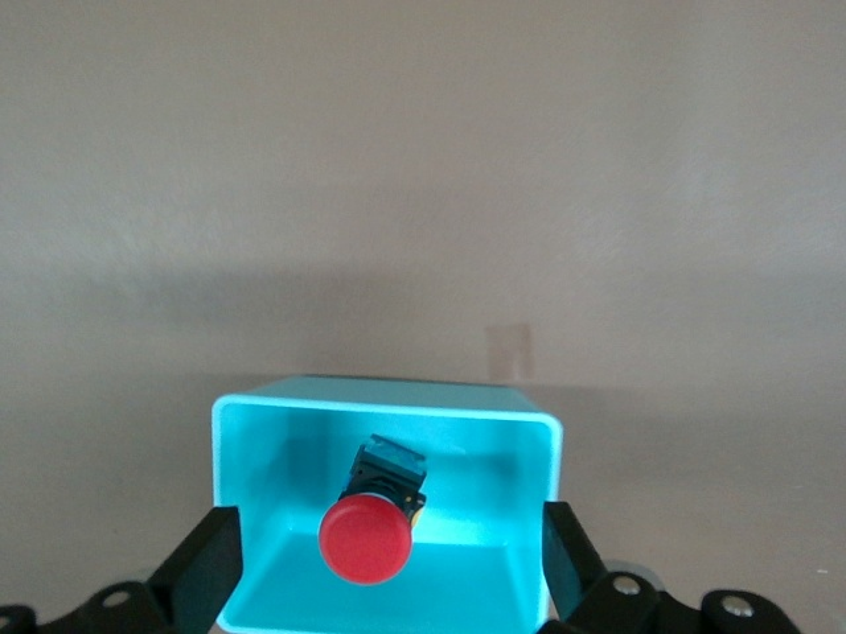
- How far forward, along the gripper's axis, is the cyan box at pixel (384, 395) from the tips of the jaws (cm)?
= 7.9
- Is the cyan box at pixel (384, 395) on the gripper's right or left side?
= left
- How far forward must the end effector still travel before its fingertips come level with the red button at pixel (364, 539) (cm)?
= 4.6
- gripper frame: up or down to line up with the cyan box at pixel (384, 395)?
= up
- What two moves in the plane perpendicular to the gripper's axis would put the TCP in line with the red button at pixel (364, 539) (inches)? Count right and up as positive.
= (-0.6, -1.3)
